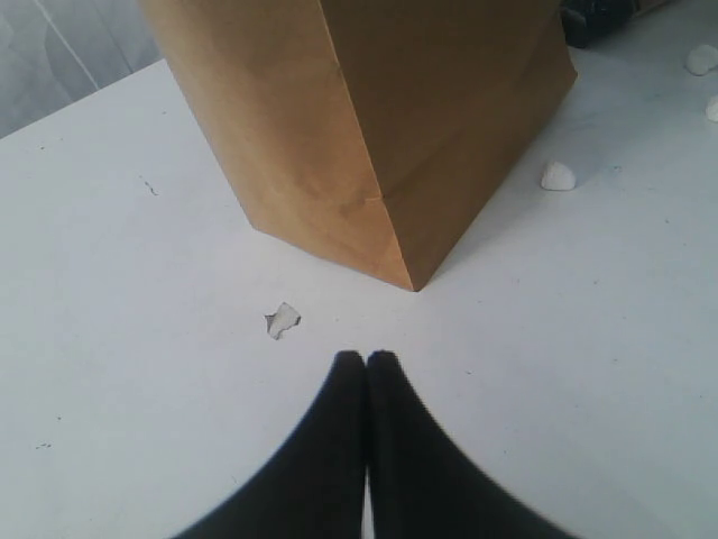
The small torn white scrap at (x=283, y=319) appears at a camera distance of 32.5 centimeters.
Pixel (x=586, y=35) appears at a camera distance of 43.8 centimeters.
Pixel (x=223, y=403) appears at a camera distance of 29.0 centimeters.
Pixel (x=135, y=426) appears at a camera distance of 29.4 centimeters.
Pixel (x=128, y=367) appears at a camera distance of 32.6 centimeters.
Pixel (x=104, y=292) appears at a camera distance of 38.4 centimeters.
